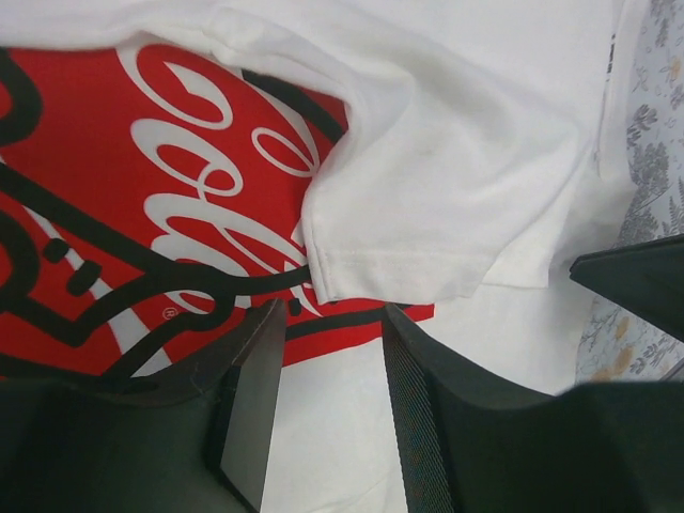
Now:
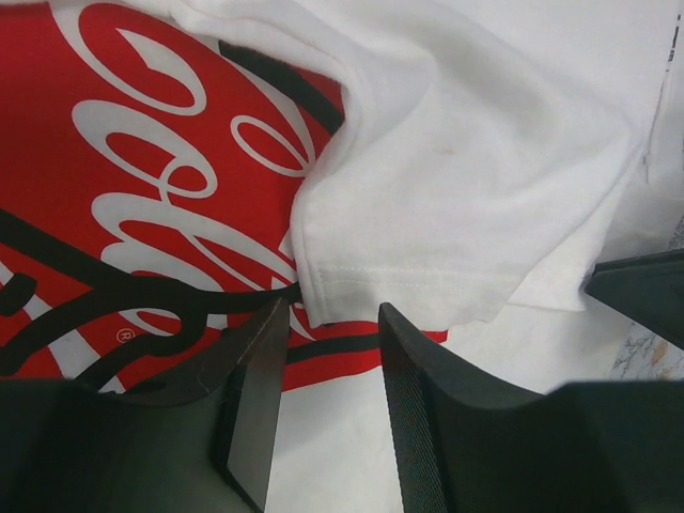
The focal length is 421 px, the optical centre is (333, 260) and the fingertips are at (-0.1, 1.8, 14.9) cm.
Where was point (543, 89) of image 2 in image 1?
[504, 100]
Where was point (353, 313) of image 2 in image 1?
[355, 291]
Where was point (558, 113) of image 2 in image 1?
[517, 119]
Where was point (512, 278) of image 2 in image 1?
[486, 258]
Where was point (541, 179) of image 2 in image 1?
[506, 174]
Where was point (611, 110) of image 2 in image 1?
[562, 116]
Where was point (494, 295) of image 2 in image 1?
[471, 273]
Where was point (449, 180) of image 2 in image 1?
[429, 177]
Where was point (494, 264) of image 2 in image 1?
[470, 247]
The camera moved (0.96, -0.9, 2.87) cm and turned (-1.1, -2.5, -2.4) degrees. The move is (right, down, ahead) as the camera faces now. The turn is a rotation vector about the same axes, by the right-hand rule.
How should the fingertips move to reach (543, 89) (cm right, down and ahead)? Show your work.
In image 1: (504, 100)
Lens distortion: small, but the shift is too small to rely on once the turn is undone
Estimated depth ~ 15.7 cm
Right of the camera = (x - centre x) * depth / focal length = (543 - 333) * 15.7 / 421 = 7.8 cm
Down from the camera = (y - centre y) * depth / focal length = (89 - 260) * 15.7 / 421 = -6.4 cm
Offset = (right, down, depth) - fingertips = (7.8, -6.4, 15.7) - (-0.1, 1.8, 14.9) = (7.9, -8.2, 0.8) cm
Between the fingers? no
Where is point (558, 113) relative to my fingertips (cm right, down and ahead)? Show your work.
In image 1: (517, 119)
Lens distortion: small, but the shift is too small to rely on once the turn is undone
Estimated depth ~ 16.3 cm
Right of the camera = (x - centre x) * depth / focal length = (558 - 333) * 16.3 / 421 = 8.7 cm
Down from the camera = (y - centre y) * depth / focal length = (113 - 260) * 16.3 / 421 = -5.7 cm
Offset = (right, down, depth) - fingertips = (8.7, -5.7, 16.3) - (-0.1, 1.8, 14.9) = (8.8, -7.5, 1.4) cm
Between the fingers? no
